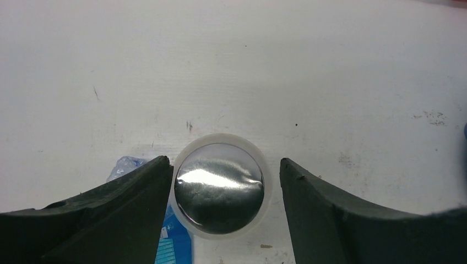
Q1. How far is the fingertip position from the bluish bottle at (x=125, y=165)? I need it in cm. No need to be exact. Answer in a sentence.
A1. Right now, the bluish bottle at (x=125, y=165) is 13 centimeters from the gripper tips.

